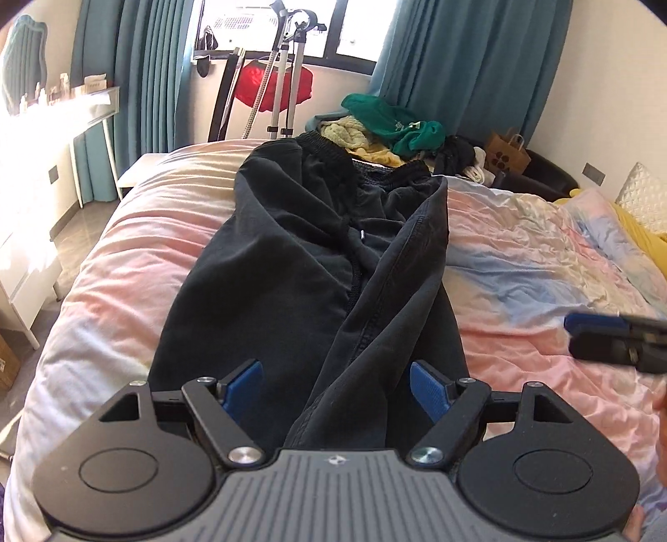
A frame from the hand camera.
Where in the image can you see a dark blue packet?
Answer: I can't spot any dark blue packet.
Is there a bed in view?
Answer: Yes
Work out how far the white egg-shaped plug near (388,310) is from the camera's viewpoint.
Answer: This image doesn't seem to have a white egg-shaped plug in it.
